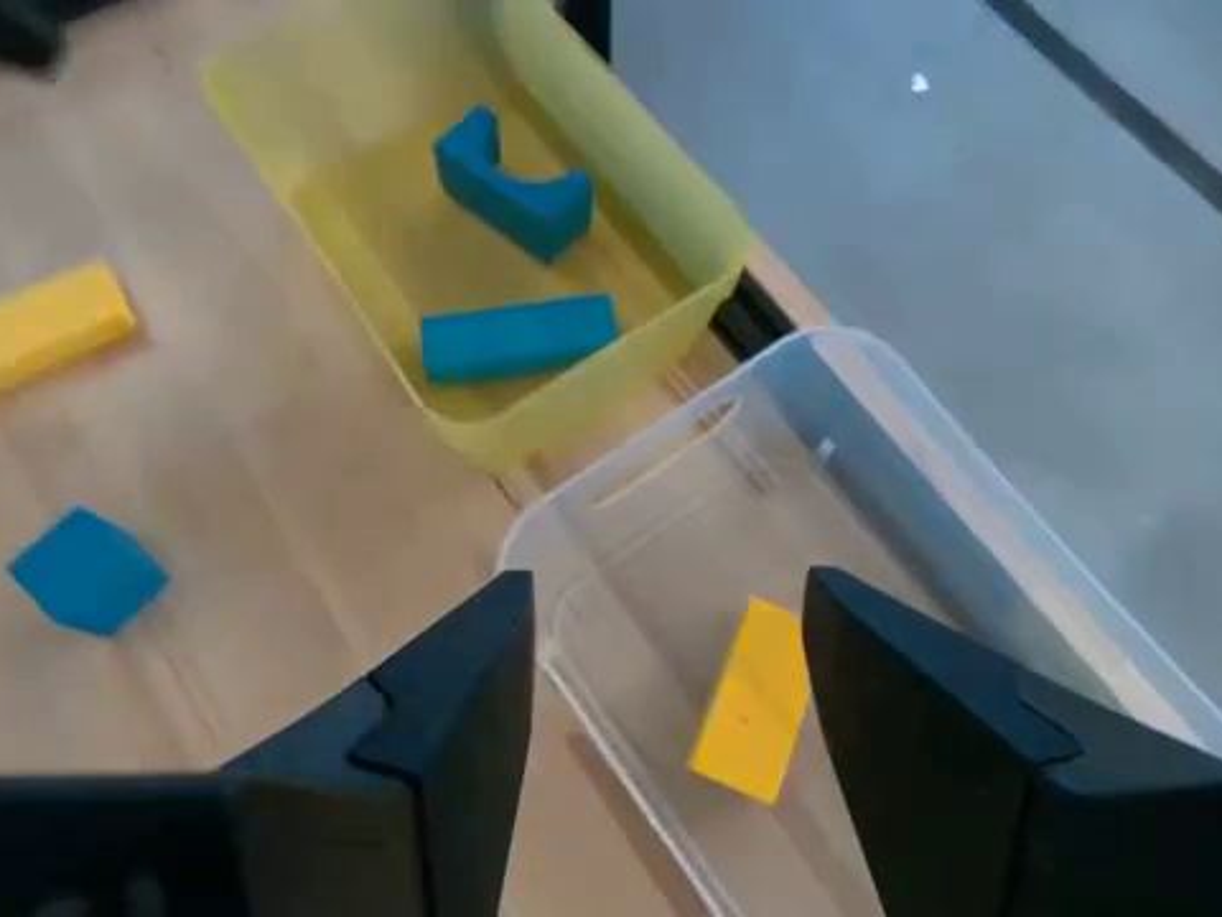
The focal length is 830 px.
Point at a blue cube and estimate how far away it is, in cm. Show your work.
Location: (85, 571)
Edges: (48, 530), (129, 619)
Apparent span = √((129 − 48)² + (619 − 530)²) = 120 px
Actual span ≈ 4.0 cm
Depth = focal length × actual span ÷ apparent span = 830 × 4.0 ÷ 120 = 27.7 cm
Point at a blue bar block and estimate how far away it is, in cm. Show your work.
Location: (520, 340)
Edges: (424, 353), (613, 325)
Apparent span = √((613 − 424)² + (353 − 325)²) = 191 px
Actual span ≈ 7.5 cm
Depth = focal length × actual span ÷ apparent span = 830 × 7.5 ÷ 191 = 32.6 cm
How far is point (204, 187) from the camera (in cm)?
36.6
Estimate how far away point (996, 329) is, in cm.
137.1
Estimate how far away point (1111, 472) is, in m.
1.284
